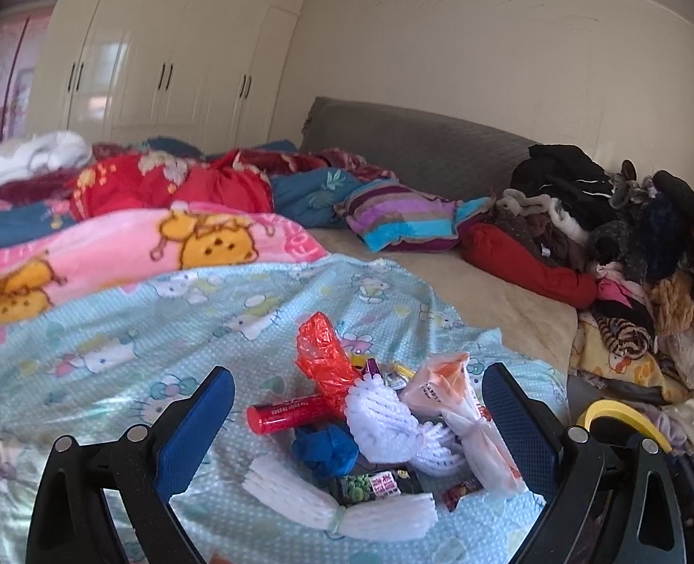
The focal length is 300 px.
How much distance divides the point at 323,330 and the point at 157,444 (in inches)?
8.21

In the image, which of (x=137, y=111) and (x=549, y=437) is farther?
(x=137, y=111)

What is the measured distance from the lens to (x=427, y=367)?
275 mm

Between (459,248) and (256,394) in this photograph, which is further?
(459,248)

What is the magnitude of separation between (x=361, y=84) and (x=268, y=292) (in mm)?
2237

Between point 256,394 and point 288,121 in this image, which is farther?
point 288,121

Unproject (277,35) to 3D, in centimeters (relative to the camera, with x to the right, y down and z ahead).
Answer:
(-70.2, -243.1, 221.2)

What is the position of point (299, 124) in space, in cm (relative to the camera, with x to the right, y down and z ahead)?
(-44.8, -145.8, 252.3)

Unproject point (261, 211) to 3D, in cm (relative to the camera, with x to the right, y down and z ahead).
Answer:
(-21.3, -17.6, 72.1)

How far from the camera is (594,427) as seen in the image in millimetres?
315

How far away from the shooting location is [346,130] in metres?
1.953

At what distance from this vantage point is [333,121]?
6.613ft

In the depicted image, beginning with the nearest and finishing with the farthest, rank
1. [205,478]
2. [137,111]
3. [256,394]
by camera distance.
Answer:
[205,478] < [256,394] < [137,111]

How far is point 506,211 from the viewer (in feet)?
3.033

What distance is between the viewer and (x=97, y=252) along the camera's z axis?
0.373 m

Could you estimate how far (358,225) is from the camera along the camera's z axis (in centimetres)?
81.0

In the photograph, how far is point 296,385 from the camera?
31.9 centimetres

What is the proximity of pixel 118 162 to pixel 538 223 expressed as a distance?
131.1 cm

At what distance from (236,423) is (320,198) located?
30.97 inches

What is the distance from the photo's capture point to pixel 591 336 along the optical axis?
0.761m

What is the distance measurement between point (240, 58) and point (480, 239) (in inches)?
105.17

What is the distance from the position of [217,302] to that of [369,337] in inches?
9.13

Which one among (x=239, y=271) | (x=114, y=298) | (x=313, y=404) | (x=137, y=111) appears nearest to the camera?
(x=313, y=404)
